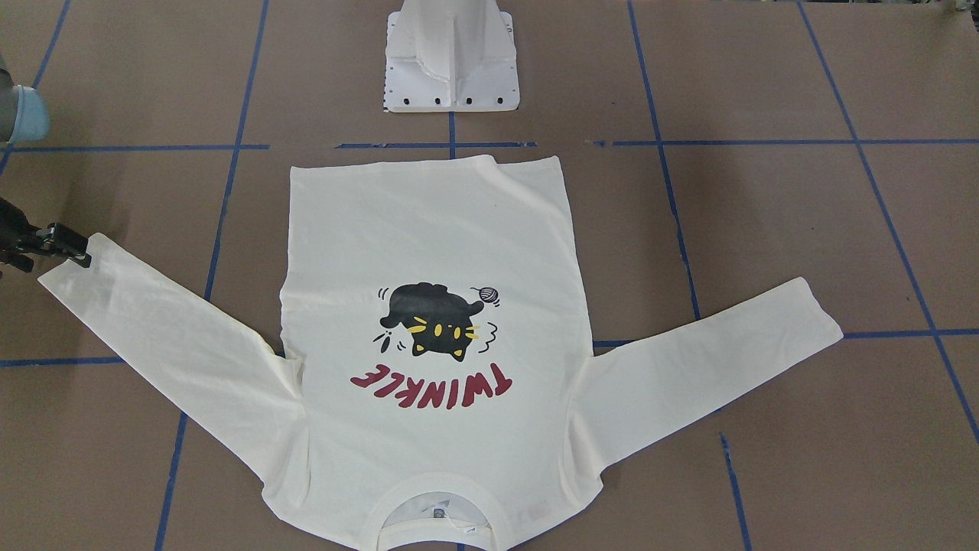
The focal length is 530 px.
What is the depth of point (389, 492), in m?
0.739
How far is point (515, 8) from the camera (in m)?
1.160
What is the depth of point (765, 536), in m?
0.741
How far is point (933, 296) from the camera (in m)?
0.917
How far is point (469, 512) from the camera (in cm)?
73.0
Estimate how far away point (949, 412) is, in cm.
82.4
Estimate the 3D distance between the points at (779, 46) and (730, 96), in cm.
20.3
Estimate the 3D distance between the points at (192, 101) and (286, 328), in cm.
52.1
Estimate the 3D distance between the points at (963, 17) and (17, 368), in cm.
195.6
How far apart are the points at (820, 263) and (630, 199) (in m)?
0.346
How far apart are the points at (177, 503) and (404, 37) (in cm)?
86.8
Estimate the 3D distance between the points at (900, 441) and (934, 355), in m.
0.170
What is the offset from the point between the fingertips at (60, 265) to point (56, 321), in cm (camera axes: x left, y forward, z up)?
-1.1, -2.0, -8.9
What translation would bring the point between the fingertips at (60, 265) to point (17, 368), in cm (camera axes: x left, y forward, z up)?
2.1, -5.2, -15.6
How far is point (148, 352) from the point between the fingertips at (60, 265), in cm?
21.4
